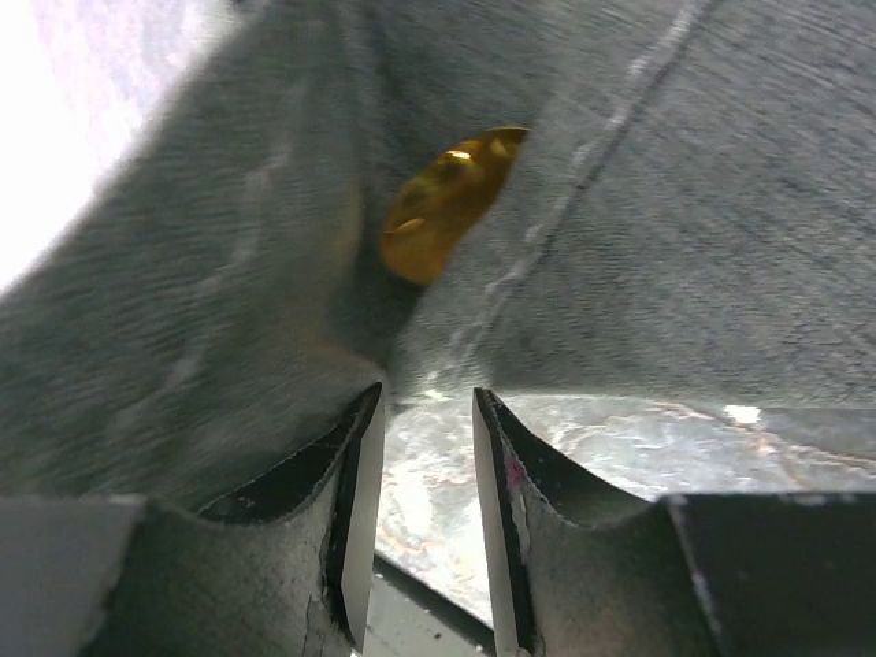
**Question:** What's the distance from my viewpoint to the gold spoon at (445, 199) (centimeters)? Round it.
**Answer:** 16 cm.

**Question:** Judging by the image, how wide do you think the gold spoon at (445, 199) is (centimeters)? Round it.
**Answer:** 2 cm.

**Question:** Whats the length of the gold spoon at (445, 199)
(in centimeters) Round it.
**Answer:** 5 cm.

